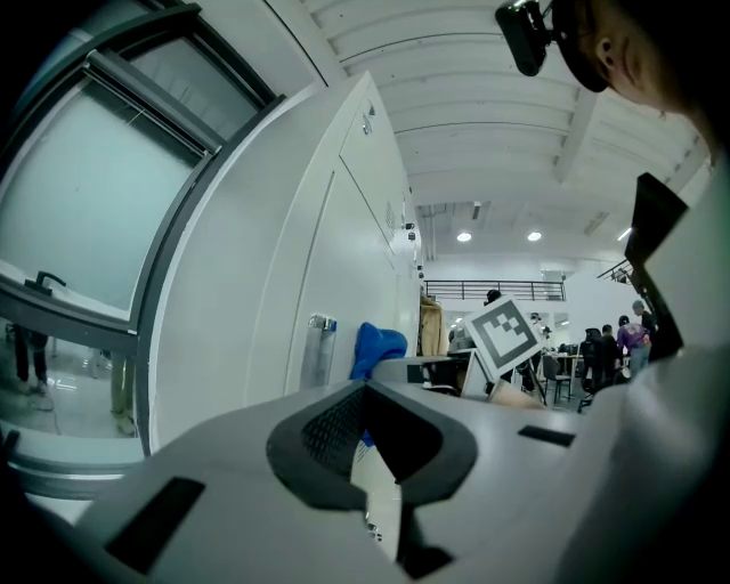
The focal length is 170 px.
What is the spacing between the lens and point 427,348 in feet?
5.566

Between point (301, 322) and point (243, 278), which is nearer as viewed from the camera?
point (243, 278)

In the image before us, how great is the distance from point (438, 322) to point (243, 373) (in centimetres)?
188.5

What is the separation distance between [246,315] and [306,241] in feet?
0.236

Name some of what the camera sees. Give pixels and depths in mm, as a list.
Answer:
- handle [319,349]: 145 mm
- cloth [375,343]: 201 mm

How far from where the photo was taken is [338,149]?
0.547ft

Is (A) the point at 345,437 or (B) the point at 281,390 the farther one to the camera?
(B) the point at 281,390

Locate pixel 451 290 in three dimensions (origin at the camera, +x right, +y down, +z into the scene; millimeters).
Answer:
(2868, -105, 5270)

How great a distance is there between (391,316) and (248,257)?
308mm

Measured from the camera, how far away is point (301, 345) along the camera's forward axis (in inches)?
4.91

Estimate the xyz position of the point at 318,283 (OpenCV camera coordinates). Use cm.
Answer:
(-3.8, -0.9, 14.5)

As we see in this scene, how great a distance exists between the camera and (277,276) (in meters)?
0.106

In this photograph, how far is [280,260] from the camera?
107 mm

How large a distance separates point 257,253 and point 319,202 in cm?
7.6

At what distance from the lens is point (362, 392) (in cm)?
9.8

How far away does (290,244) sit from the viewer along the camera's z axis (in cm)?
11.5

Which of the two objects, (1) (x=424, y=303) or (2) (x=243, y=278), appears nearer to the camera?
(2) (x=243, y=278)

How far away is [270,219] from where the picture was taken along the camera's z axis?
0.366 feet
